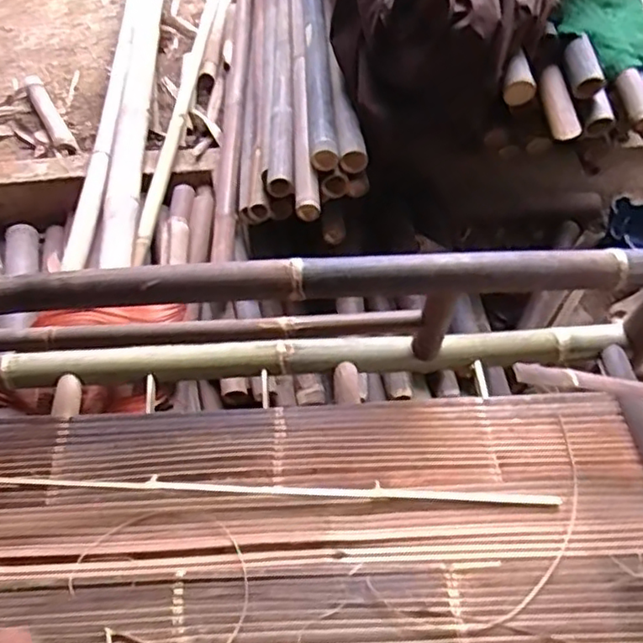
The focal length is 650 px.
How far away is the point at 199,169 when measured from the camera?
1.704m

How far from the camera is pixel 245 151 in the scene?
63.21 inches

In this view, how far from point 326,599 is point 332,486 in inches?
6.86

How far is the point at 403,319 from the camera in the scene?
46.59 inches

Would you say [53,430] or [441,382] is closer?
[53,430]

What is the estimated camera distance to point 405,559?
1.037 m

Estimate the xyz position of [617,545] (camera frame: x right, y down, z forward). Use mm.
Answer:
(460, 349, 1070)

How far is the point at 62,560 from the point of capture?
996mm

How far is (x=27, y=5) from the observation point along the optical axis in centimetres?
213.9

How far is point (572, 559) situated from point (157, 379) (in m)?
0.767

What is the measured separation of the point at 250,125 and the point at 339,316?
2.330ft

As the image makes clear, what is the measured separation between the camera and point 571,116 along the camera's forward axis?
1318 mm

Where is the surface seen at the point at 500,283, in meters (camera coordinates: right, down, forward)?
(0.286, -0.064, 1.073)

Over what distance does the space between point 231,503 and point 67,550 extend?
0.872ft

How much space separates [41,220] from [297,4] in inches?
35.54

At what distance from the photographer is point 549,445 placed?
1164 mm

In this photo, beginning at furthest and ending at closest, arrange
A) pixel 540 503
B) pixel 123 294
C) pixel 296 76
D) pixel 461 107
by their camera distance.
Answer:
pixel 296 76, pixel 461 107, pixel 540 503, pixel 123 294

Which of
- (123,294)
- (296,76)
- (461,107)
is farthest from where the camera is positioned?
(296,76)

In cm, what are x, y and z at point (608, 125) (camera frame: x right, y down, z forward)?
(58.8, -40.9, 137.5)

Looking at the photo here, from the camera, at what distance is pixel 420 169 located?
1.594m

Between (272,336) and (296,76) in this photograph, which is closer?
(272,336)

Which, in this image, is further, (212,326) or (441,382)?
(441,382)

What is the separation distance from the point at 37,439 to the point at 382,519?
0.610m
